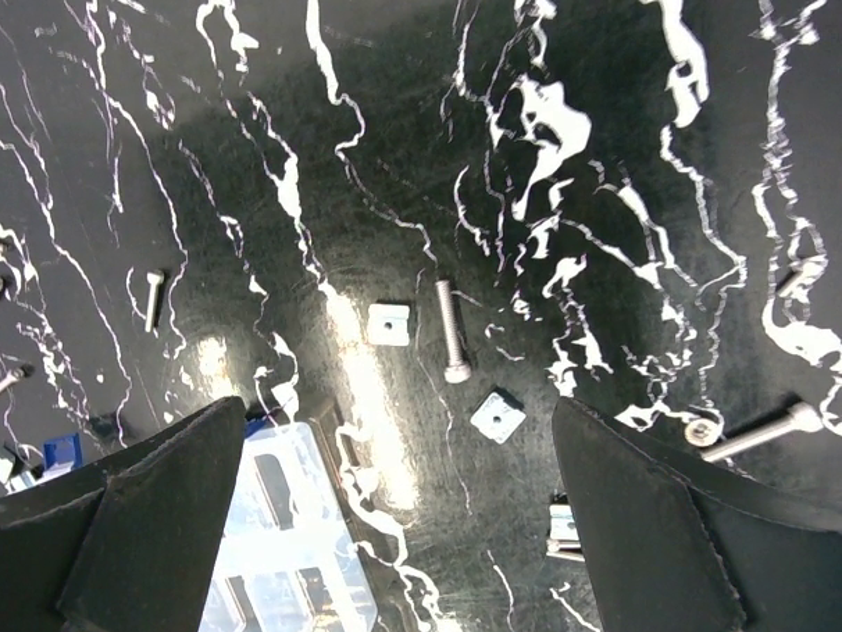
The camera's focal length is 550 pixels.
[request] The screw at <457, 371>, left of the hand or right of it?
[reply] Right.
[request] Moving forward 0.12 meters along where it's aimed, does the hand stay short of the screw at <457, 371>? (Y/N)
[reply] N.
